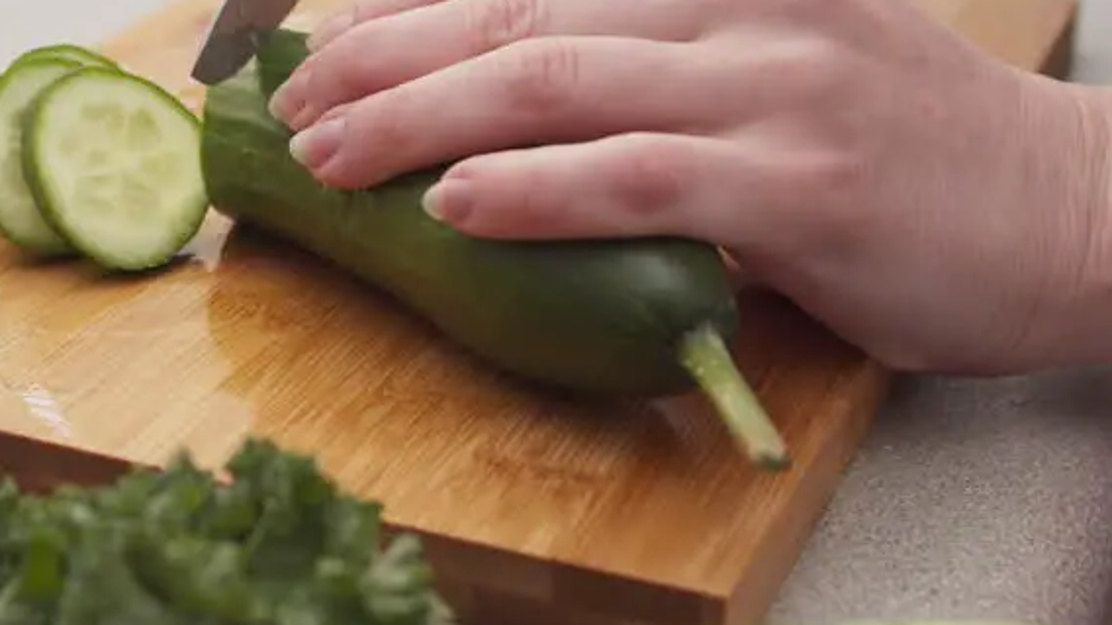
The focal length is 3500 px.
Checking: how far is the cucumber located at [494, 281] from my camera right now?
approx. 78.5 cm
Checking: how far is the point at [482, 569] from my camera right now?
approx. 74.3 cm
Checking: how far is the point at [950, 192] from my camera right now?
approx. 78.1 cm
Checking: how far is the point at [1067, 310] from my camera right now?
approx. 78.8 cm
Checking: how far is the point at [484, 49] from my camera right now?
approx. 80.5 cm
